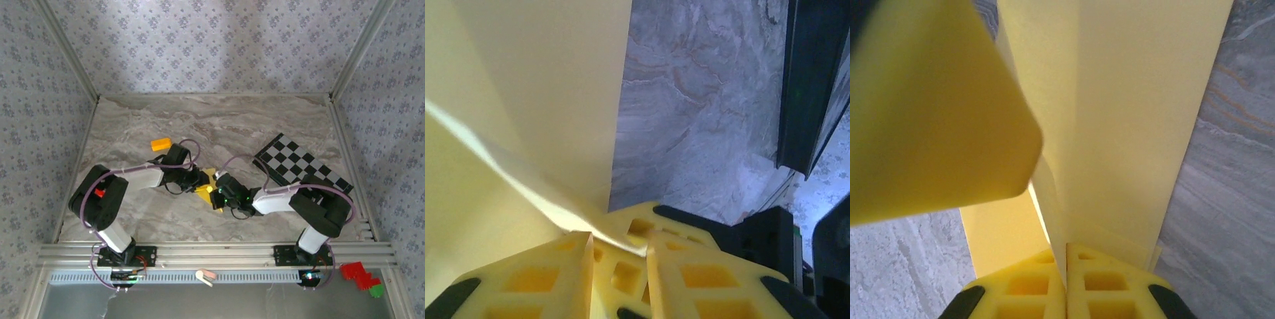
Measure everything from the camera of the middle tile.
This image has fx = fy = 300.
Seen from the gripper's frame, the fingertips reach the paper located at x=518, y=63 by moving 2.9cm to the left, 5.2cm up and 2.0cm forward.
